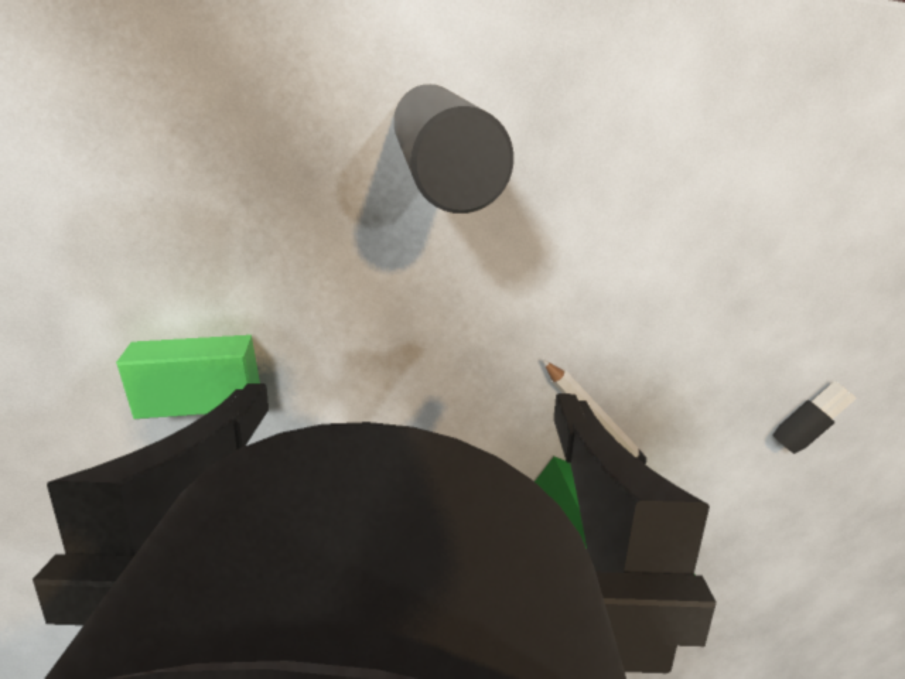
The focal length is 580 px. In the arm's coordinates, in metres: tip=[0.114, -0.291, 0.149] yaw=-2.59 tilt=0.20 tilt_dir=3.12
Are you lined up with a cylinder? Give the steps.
Cylinder: pixel (453, 149)
Going straight down, the gripper lands at: (389, 261)
Offset right in the image: about 0.012 m
Offset up in the image: about 0.056 m
Image right, in the arm's axes = (cos(yaw), sin(yaw)) = (cos(-2.59), sin(-2.59)) = (-0.852, -0.524)
Image up, in the arm's axes = (-sin(yaw), cos(yaw)) = (0.524, -0.852)
Move = offset right * image right + offset up * image up = 0.012 * (-0.852, -0.524) + 0.056 * (0.524, -0.852) = (0.019, -0.054) m
New position = tip + move = (0.114, -0.291) + (0.019, -0.054) = (0.133, -0.345) m
Distance to move = sqrt(0.019^2 + (-0.054)^2) = 0.057 m
Lined up (within 0.02 m)? 0.057 >= 0.02, so no
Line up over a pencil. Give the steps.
Pencil: pixel (570, 385)
Going straight down, the gripper lands at: (389, 261)
Offset right in the image: about 0.080 m
Offset up in the image: about -0.060 m
Image right, in the arm's axes = (cos(yaw), sin(yaw)) = (cos(-2.59), sin(-2.59)) = (-0.852, -0.524)
Image up, in the arm's axes = (-sin(yaw), cos(yaw)) = (0.524, -0.852)
Move = offset right * image right + offset up * image up = 0.080 * (-0.852, -0.524) + (-0.060) * (0.524, -0.852) = (-0.100, 0.009) m
New position = tip + move = (0.114, -0.291) + (-0.100, 0.009) = (0.014, -0.282) m
Distance to move = sqrt((-0.100)^2 + 0.009^2) = 0.100 m
Lined up before moving (within 0.02 m)? 0.100 >= 0.02, so no
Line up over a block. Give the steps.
Block: pixel (185, 374)
Going straight down, the gripper lands at: (389, 261)
Offset right in the image: about -0.080 m
Offset up in the image: about -0.036 m
Image right, in the arm's axes = (cos(yaw), sin(yaw)) = (cos(-2.59), sin(-2.59)) = (-0.852, -0.524)
Image up, in the arm's axes = (-sin(yaw), cos(yaw)) = (0.524, -0.852)
Move = offset right * image right + offset up * image up = -0.080 * (-0.852, -0.524) + (-0.036) * (0.524, -0.852) = (0.049, 0.073) m
New position = tip + move = (0.114, -0.291) + (0.049, 0.073) = (0.163, -0.218) m
Distance to move = sqrt(0.049^2 + 0.073^2) = 0.088 m
Lined up before moving (within 0.02 m)? 0.088 >= 0.02, so no
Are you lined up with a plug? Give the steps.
Plug: pixel (812, 418)
Going straight down, the gripper lands at: (389, 261)
Offset right in the image: about 0.208 m
Offset up in the image: about -0.084 m
Image right, in the arm's axes = (cos(yaw), sin(yaw)) = (cos(-2.59), sin(-2.59)) = (-0.852, -0.524)
Image up, in the arm's axes = (-sin(yaw), cos(yaw)) = (0.524, -0.852)
Move = offset right * image right + offset up * image up = 0.208 * (-0.852, -0.524) + (-0.084) * (0.524, -0.852) = (-0.221, -0.037) m
New position = tip + move = (0.114, -0.291) + (-0.221, -0.037) = (-0.107, -0.328) m
Distance to move = sqrt((-0.221)^2 + (-0.037)^2) = 0.224 m
Lined up (within 0.02 m)? 0.224 >= 0.02, so no
